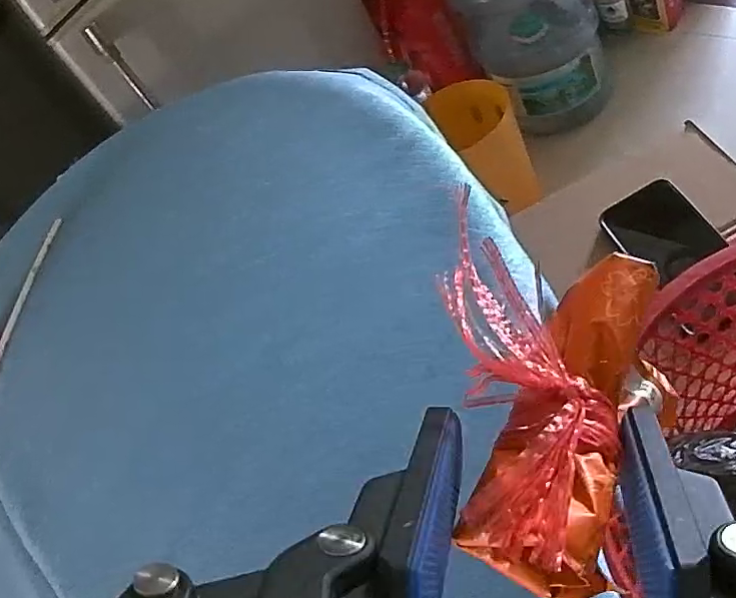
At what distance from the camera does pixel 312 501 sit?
10.44 inches

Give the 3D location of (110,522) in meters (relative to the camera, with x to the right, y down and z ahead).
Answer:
(-0.161, 0.130, 0.329)

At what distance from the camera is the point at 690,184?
0.443 meters

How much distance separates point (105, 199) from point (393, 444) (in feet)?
1.464

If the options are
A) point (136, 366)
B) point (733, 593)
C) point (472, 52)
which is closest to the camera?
point (733, 593)

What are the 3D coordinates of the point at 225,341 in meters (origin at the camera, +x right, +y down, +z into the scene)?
(-0.084, 0.025, 0.355)

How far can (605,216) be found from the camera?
46.2cm

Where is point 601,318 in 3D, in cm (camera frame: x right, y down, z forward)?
(4.5, 0.4, 11.2)

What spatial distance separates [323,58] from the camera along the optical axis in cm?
108.0

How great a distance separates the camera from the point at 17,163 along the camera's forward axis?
1.325 m

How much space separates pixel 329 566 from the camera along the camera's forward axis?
0.077 m

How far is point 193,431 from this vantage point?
1.082ft

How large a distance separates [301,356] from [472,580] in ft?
0.481

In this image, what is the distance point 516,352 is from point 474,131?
3.217ft

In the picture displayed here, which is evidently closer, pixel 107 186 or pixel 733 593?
pixel 733 593

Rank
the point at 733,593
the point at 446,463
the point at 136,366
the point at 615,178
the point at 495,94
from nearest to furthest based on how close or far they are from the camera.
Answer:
1. the point at 733,593
2. the point at 446,463
3. the point at 136,366
4. the point at 615,178
5. the point at 495,94

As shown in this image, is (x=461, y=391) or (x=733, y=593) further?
(x=461, y=391)

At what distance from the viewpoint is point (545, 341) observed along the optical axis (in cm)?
11.5

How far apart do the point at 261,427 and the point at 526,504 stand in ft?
0.744

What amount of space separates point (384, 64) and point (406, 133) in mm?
896

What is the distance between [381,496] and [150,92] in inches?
36.33

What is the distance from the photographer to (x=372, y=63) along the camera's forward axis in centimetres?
116.4

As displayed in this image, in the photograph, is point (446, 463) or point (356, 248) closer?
point (446, 463)
